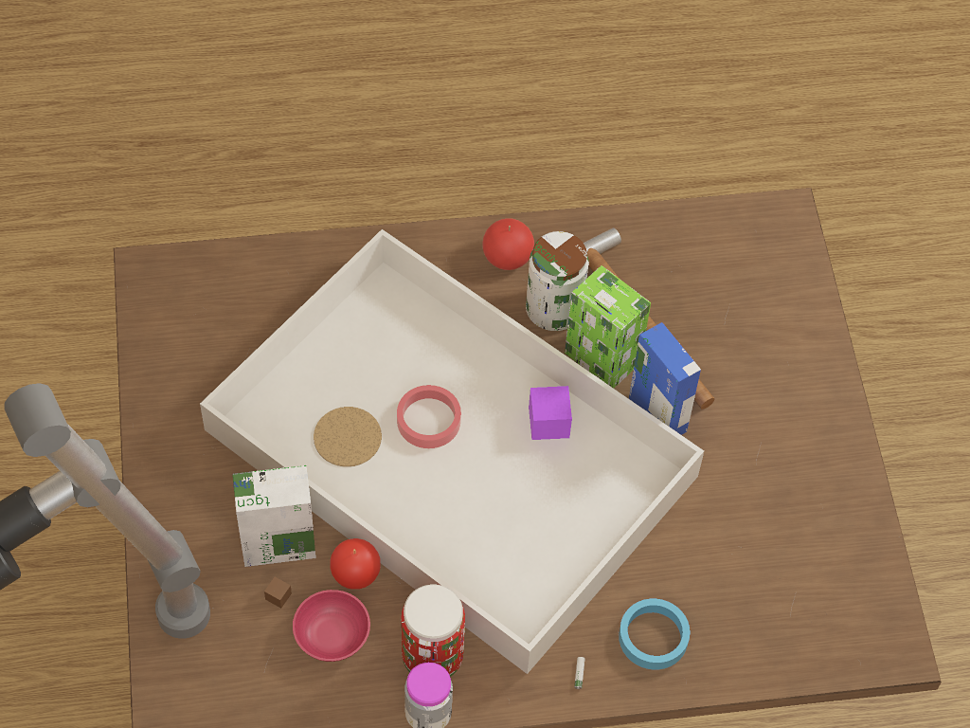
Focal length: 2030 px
(1) In this picture, how far from the camera is the box seen at (274, 515)? No need to be exact. Spell it out.
Solution: Nine feet
(2) which one is more distant the spot at pixel (915, 336) or the block seen at (549, 412)
Solution: The spot at pixel (915, 336)
(3) Distance from camera: which is greater, the spot at pixel (413, 216) or the spot at pixel (442, 431)?
Solution: The spot at pixel (413, 216)
(4) What distance separates the jar seen at (433, 628) from the camera? No need to be exact. Spell it out.
Solution: Nine feet
(5) What's the distance to the spot at pixel (619, 636) from the camera position? No need to be exact. Spell it out.
Solution: Nine feet
